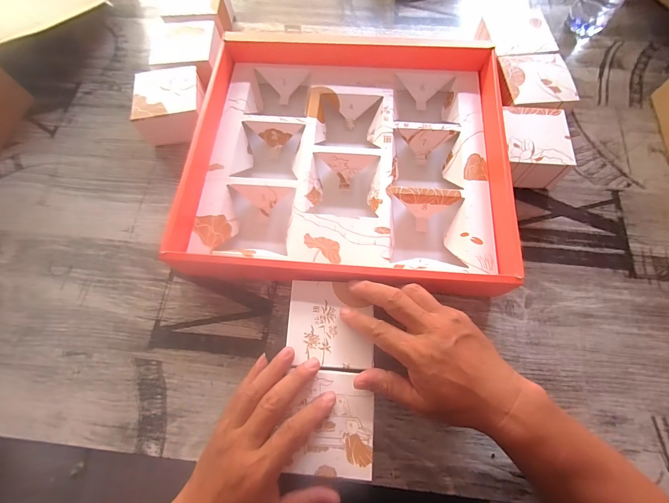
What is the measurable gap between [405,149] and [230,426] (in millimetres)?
378

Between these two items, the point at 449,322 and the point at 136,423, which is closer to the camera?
the point at 449,322

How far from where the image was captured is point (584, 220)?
41.1cm

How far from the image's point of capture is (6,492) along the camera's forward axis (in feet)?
3.27

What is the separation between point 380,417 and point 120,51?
694mm

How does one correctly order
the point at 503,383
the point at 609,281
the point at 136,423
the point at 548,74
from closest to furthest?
1. the point at 503,383
2. the point at 136,423
3. the point at 609,281
4. the point at 548,74

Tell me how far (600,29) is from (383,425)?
677mm

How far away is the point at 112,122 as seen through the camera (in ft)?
1.59

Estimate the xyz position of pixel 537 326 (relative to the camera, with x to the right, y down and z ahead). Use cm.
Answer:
(23.2, 8.5, 36.5)

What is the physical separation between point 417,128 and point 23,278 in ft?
1.77

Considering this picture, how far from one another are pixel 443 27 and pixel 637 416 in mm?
590

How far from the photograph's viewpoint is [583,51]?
20.07 inches

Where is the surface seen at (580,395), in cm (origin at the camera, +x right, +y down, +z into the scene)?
(26.3, 15.4, 34.0)

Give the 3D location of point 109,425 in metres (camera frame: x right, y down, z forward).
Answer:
(-0.240, 0.186, 0.341)

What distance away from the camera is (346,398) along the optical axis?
0.980 feet

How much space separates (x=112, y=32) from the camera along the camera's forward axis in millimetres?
558

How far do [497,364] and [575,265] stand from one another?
0.20m

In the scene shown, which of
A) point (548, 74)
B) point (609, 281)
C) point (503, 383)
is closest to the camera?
point (503, 383)

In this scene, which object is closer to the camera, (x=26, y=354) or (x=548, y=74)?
(x=26, y=354)

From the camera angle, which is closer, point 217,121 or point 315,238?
point 315,238

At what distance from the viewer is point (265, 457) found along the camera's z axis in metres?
0.26

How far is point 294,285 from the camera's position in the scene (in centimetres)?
33.8

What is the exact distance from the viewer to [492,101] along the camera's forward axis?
397 millimetres
